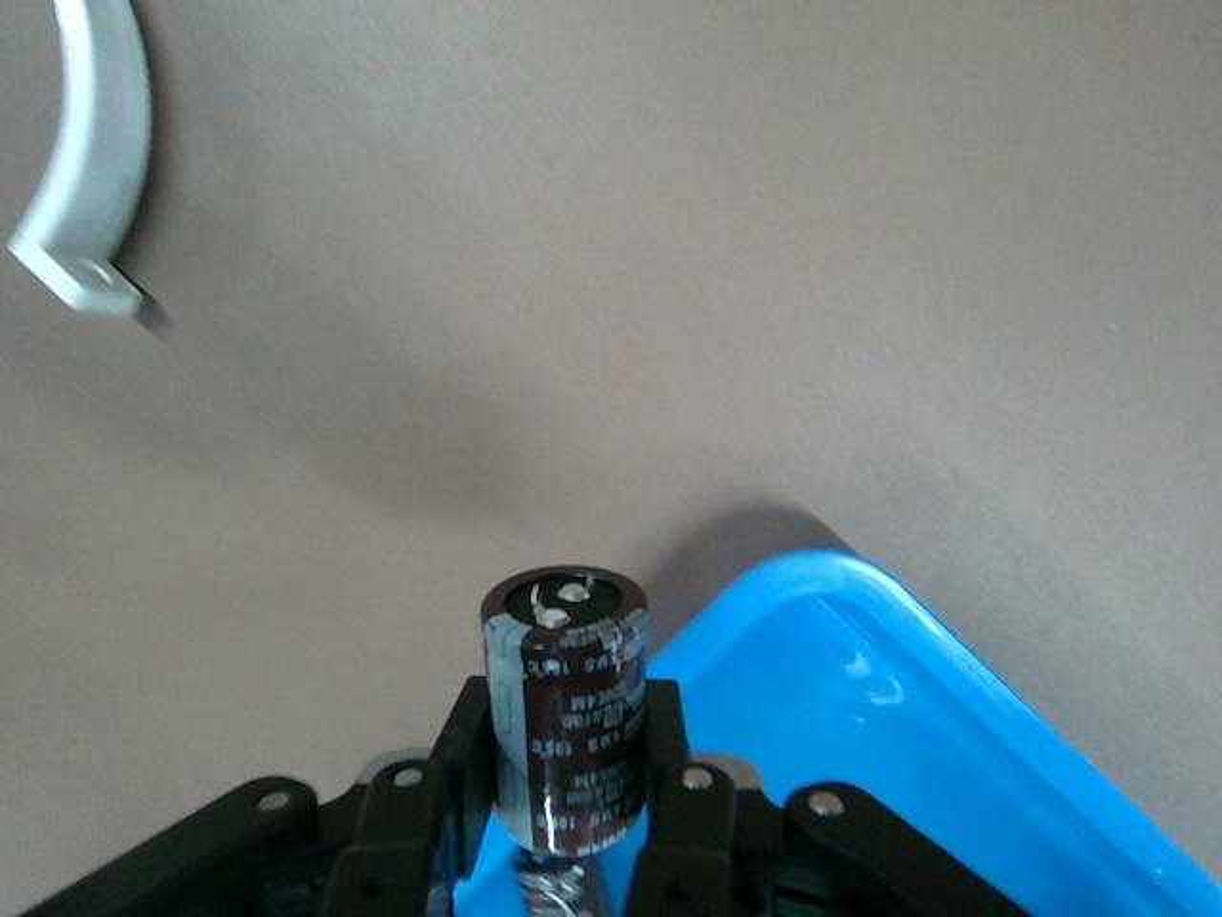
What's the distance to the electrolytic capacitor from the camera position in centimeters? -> 13
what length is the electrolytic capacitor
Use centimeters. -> 5
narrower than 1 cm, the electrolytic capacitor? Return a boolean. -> False
